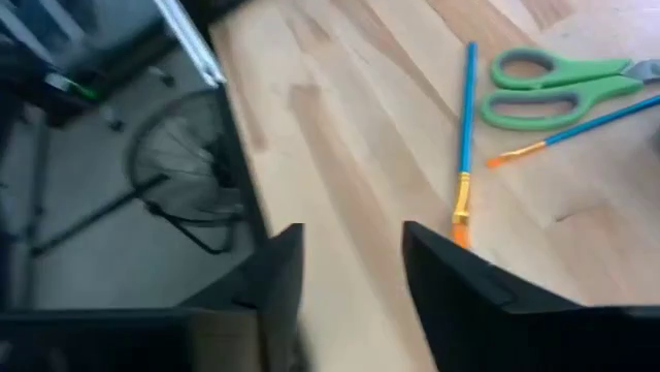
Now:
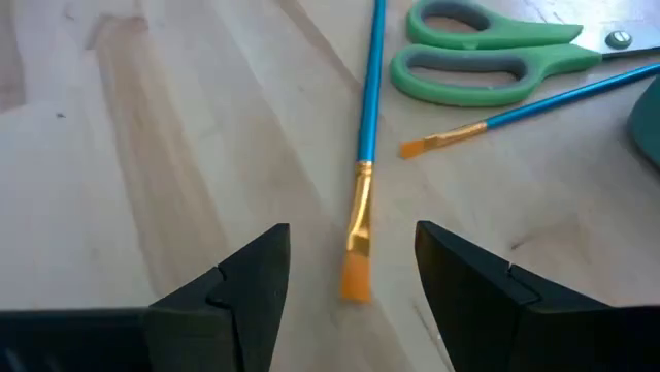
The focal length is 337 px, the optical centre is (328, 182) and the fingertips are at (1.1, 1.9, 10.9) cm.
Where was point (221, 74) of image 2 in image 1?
[370, 120]
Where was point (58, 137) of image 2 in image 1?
[288, 168]
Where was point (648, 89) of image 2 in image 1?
out of view
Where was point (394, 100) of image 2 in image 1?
[482, 128]
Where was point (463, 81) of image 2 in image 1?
[530, 112]
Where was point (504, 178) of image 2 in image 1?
[558, 177]
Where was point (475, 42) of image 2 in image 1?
[540, 84]
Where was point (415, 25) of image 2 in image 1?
[495, 74]
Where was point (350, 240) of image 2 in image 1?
[457, 218]
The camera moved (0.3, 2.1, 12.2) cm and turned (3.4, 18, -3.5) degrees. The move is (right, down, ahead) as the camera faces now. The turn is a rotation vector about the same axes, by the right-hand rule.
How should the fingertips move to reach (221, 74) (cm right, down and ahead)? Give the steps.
In image 1: (370, 120)
Lens distortion: small
With the camera's turn undone = (370, 120) rotated by (-3.4, -18, 3.5) degrees = (266, 140)
Shift in y = 140 - 74 = 66 px
Pixels from centre = 140 - 182 = -42 px
Depth = (focal length × move down - pixels from centre × move ahead) / shift = (337 × 2.1 - (-42) × 12.2) / 66 = (707.7 - (-512.4)) / 66 = 1220.1 / 66 = 18.5 cm
Right of the camera = (x - centre x) × depth / focal length = (221 - 328) × 18.5 / 337 = -5.9 cm
Down from the camera = (y - centre y) × depth / focal length = (74 - 182) × 18.5 / 337 = -5.9 cm
Offset = (right, down, depth) - fingertips = (-5.9, -5.9, 18.5) - (1.1, 1.9, 10.9) = (-7.0, -7.8, 7.6) cm
Between the fingers? no
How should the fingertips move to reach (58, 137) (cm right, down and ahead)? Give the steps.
In image 1: (288, 168)
Lens distortion: small
With the camera's turn undone = (288, 168) rotated by (-3.4, -18, 3.5) degrees = (173, 182)
Shift in x = 173 - 58 = 115 px
Pixels from centre = 173 - 328 = -155 px
Depth = (focal length × move right - pixels from centre × move ahead) / shift = (337 × 0.3 - (-155) × 12.2) / 115 = (101.1 - (-1891)) / 115 = 1992.1 / 115 = 17.3 cm
Right of the camera ≈ -14.1 cm
Down from the camera ≈ -2.3 cm
Offset = (right, down, depth) - fingertips = (-14.1, -2.3, 17.3) - (1.1, 1.9, 10.9) = (-15.2, -4.2, 6.4) cm
Between the fingers? no
